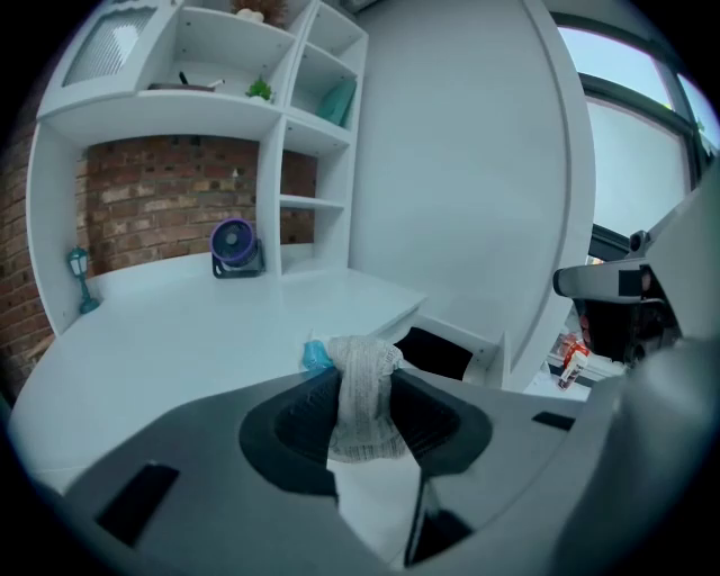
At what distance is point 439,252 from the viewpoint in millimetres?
610

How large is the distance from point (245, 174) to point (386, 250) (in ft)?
2.264

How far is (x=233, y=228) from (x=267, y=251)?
137 mm

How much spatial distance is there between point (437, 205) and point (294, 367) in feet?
2.184

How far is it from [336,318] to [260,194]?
1.700ft

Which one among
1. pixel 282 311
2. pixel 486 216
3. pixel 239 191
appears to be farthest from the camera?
pixel 239 191

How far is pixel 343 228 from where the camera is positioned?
63.4 cm

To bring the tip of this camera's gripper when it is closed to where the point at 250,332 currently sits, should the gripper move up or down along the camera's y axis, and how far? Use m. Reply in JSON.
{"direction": "down", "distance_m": 0.030}

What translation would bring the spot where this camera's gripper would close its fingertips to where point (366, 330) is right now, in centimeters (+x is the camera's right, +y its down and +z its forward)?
(-0.1, 3.0, 19.8)

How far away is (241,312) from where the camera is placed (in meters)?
0.314

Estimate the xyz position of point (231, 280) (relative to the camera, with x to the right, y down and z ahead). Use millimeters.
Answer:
(-414, -14, 460)

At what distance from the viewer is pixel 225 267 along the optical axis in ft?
1.703

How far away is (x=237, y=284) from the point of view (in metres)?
0.441

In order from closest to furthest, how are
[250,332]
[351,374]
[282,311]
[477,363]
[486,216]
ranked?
1. [351,374]
2. [250,332]
3. [282,311]
4. [477,363]
5. [486,216]

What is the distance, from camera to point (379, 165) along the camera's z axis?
2.251 ft

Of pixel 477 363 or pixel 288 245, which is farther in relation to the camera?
pixel 288 245

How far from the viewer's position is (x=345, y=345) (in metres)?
0.097

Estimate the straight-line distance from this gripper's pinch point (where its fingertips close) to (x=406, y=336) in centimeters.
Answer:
36.1

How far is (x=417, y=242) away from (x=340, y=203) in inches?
13.34

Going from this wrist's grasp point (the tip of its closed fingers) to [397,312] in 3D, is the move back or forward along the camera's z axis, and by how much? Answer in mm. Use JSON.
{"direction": "forward", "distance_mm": 272}

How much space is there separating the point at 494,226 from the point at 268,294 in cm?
71.7

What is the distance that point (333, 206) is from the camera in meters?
0.587

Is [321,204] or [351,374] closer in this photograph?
[351,374]

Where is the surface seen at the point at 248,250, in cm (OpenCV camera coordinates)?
(-34.8, -10.6, 45.7)

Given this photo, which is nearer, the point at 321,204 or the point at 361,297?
the point at 361,297

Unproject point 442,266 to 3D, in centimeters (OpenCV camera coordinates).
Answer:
(30.7, -7.3, 61.2)

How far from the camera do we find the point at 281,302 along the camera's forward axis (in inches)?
14.90
